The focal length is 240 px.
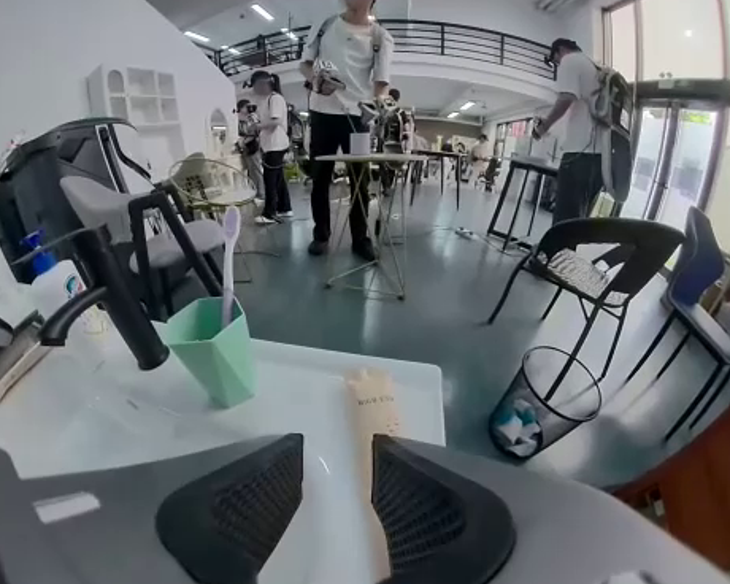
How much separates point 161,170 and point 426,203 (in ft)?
10.583

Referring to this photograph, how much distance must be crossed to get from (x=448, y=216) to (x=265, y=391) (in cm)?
282.3

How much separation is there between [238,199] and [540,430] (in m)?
1.701

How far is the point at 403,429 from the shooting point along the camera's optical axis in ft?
0.630

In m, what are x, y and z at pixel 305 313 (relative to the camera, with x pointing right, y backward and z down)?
(-0.286, -1.118, 0.101)

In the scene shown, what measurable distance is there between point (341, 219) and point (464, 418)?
83.38 inches

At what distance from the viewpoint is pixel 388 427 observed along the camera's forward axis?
7.61 inches

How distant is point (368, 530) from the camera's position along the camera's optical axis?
0.398ft

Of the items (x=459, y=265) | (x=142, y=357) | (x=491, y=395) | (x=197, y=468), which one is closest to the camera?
(x=197, y=468)

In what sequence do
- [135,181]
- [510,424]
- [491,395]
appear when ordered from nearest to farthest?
[510,424]
[491,395]
[135,181]

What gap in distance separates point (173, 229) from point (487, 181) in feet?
16.624

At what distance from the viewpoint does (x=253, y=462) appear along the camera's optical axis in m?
0.062

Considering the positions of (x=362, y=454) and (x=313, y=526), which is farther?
(x=362, y=454)

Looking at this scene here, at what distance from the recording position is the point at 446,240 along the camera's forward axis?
2.001 m

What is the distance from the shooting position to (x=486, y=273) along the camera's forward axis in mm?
1534

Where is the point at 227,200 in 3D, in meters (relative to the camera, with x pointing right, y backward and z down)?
(-0.782, -1.220, -0.549)

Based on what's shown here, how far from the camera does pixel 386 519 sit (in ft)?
0.263

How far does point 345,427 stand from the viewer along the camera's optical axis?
191mm

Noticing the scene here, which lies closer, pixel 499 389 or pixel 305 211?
pixel 499 389

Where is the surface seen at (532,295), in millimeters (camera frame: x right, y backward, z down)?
(1027, -1330, 7)

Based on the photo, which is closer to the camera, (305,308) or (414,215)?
(305,308)

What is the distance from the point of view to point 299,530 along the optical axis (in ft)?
0.384

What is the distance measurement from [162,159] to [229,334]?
3130mm
